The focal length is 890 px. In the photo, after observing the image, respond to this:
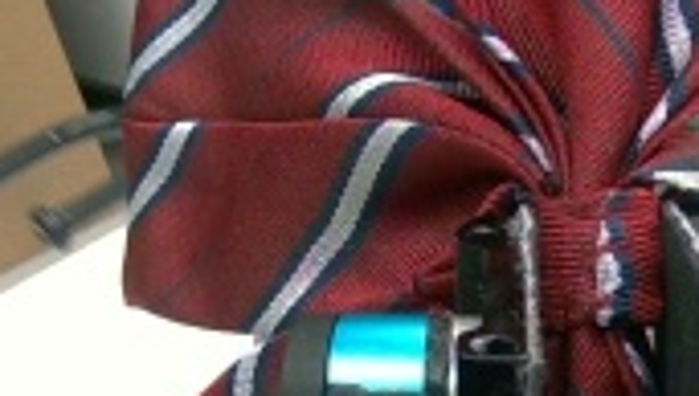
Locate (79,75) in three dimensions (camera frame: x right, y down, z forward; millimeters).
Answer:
(-666, -307, 2427)

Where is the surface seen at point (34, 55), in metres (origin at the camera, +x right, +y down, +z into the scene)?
(-0.597, -0.275, 1.877)

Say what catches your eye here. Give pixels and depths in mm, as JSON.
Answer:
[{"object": "knot", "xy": [602, 267], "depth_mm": 101}]

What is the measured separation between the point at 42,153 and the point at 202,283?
0.544ft

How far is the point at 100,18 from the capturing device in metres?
2.271

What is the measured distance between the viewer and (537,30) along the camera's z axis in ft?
0.338

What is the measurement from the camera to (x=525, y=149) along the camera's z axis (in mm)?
105

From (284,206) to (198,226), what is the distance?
0.056 ft

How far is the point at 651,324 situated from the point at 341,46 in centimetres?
5.3

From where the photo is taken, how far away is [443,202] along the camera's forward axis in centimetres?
11.1

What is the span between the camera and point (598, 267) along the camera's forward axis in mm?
100

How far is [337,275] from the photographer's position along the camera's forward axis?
121 millimetres

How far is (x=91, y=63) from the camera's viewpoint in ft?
7.796

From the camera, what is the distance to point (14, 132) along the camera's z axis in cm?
188.3

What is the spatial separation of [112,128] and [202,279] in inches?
6.41
